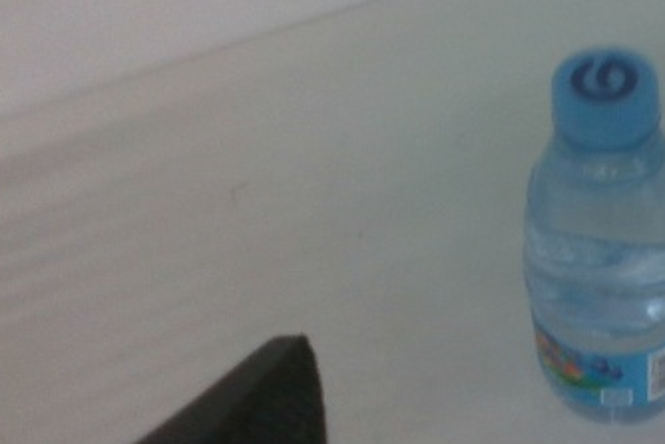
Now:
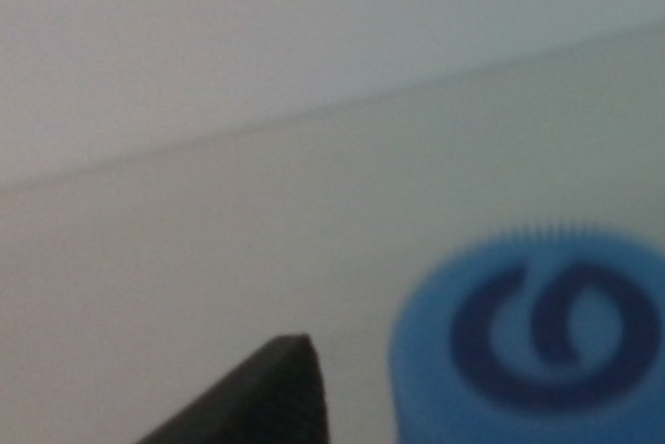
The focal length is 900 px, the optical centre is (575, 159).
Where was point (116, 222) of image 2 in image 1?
[301, 83]
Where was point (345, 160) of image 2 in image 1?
[447, 32]
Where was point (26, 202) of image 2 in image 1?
[241, 72]
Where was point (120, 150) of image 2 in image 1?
[296, 33]
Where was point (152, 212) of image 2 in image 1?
[323, 75]
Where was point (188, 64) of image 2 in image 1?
out of view
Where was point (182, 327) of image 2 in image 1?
[364, 148]
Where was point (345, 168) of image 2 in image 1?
[448, 38]
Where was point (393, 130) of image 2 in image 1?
[477, 9]
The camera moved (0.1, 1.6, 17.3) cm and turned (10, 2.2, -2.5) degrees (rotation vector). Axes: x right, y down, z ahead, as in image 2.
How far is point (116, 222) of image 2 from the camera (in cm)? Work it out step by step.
Same point in image 1: (301, 83)
Lens distortion: small
Corrected for the turn = (301, 83) rotated by (-10, -2.2, 2.5) degrees = (263, 228)
Shift in x = 263 - 116 = 147 px
Pixels from centre = 263 - 575 = -312 px
Depth = (focal length * move right - pixels from centre * move ahead) / shift = (900 * 0.1 - (-312) * 17.3) / 147 = (90 - (-5397.6)) / 147 = 5487.6 / 147 = 37.3 cm
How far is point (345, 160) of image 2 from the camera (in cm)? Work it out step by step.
Same point in image 1: (447, 32)
Lens distortion: small
Corrected for the turn = (447, 32) rotated by (-10, -2.2, 2.5) degrees = (415, 183)
Shift in x = 415 - 345 = 70 px
Pixels from centre = 415 - 575 = -160 px
Depth = (focal length * move right - pixels from centre * move ahead) / shift = (900 * 0.1 - (-160) * 17.3) / 70 = (90 - (-2768)) / 70 = 2858 / 70 = 40.8 cm
